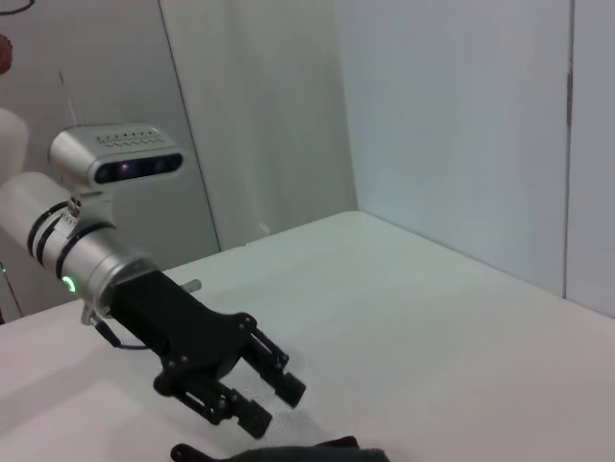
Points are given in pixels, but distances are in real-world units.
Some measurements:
The distance of the spot at pixel [463, 24] from the spot at pixel [328, 175] is about 81.0 cm.
Relative to the camera, the spot at pixel [86, 85] sits at a depth of 185.5 cm.
The distance from the camera to the spot at pixel [401, 65] is 72.1 cm.
The spot at pixel [412, 228] lies at a distance from the spot at pixel [285, 321] of about 26.0 cm.
Between the spot at pixel [412, 228] and the spot at pixel [220, 219], the object deeper in the scene is the spot at pixel [220, 219].
Comparing how far the spot at pixel [463, 24] and the spot at pixel [328, 175] are from the camera, the nearer is the spot at pixel [463, 24].
The estimated depth of the spot at pixel [285, 321] from the camera is 63.2 cm.
From the spot at pixel [86, 85] to the spot at pixel [220, 219] it is 64.4 cm.
